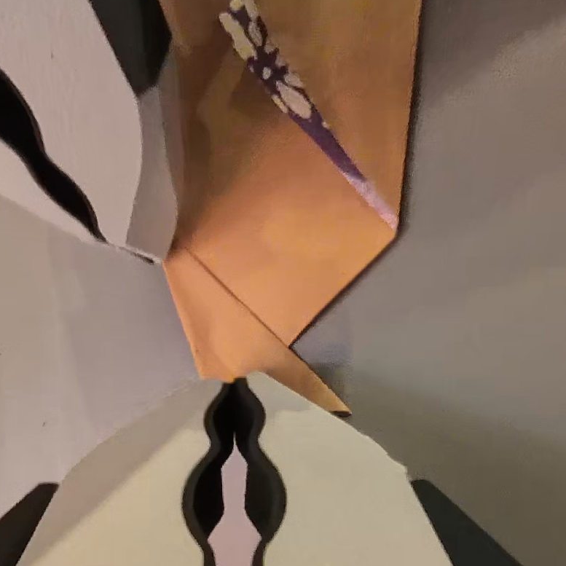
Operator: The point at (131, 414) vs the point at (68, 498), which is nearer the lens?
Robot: the point at (68, 498)
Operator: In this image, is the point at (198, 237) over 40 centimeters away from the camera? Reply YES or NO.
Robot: NO
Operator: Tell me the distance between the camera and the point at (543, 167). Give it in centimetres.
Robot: ~11.9 centimeters
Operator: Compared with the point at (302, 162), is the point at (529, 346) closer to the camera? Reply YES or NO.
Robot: YES
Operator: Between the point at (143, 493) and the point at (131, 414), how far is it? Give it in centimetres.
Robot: ~7.9 centimeters
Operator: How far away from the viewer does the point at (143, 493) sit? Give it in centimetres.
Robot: ~8.5 centimeters
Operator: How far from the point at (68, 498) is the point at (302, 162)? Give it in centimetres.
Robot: ~9.0 centimeters
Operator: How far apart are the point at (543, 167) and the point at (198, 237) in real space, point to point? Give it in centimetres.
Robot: ~7.6 centimeters
